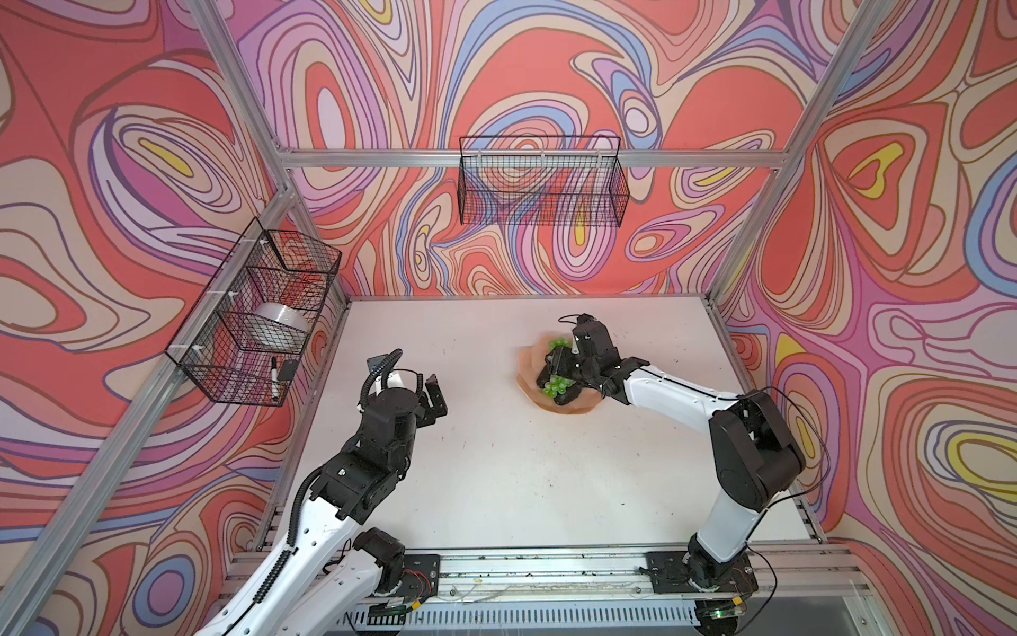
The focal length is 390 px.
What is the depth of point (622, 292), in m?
1.278
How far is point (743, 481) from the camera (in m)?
0.486
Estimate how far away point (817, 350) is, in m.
0.855
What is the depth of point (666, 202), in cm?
104.6
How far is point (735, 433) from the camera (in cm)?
48.3
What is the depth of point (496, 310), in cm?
124.8
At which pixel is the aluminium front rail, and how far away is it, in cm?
(800, 571), 77.0 cm
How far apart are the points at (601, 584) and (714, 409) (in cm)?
44.8
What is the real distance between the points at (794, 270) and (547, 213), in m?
0.617
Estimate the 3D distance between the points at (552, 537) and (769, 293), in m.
0.823
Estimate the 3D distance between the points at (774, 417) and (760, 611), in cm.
43.6
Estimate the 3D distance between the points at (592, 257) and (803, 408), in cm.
65.4
